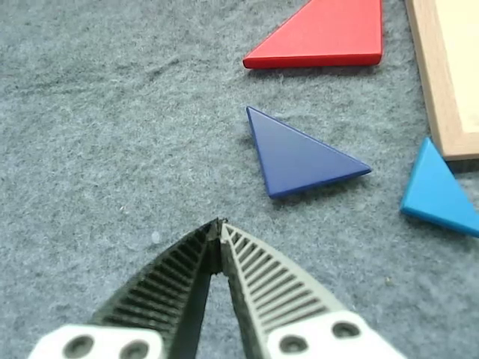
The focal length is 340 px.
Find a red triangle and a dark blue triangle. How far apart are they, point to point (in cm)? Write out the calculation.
Red triangle: pixel (331, 33), depth ≈ 16.9 cm
Dark blue triangle: pixel (298, 162), depth ≈ 15.4 cm
Difference across the image ≈ 6.8 cm
Depth difference = 16.9 - 15.4 = 1.5 cm
Total distance = √(difference across the image² + depth difference²) = √(6.8² + 1.5²) = 7.0 cm
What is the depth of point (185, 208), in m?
0.17
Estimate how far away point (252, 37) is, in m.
0.19
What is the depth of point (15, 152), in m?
0.20
